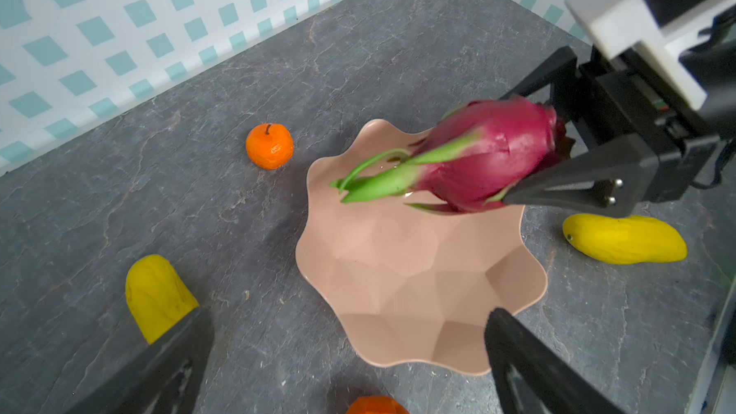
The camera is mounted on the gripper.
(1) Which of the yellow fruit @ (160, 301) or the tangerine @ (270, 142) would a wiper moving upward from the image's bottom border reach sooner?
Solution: The yellow fruit.
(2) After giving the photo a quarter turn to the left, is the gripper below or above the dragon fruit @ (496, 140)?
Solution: Below.
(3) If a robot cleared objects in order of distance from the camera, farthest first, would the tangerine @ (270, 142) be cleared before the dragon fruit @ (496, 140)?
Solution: Yes.
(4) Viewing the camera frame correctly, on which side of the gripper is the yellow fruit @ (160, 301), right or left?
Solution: Left.
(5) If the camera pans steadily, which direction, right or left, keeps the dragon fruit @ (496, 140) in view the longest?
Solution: Right.
